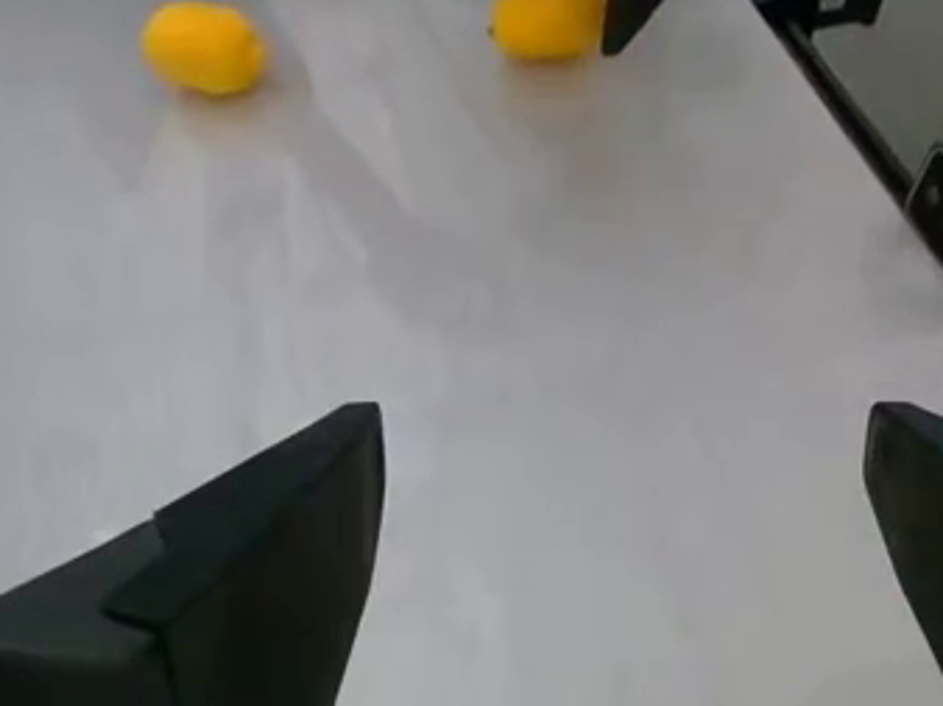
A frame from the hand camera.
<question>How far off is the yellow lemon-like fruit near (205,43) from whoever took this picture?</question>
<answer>19.6 inches</answer>
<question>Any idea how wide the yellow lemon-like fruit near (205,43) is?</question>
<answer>2.7 inches</answer>
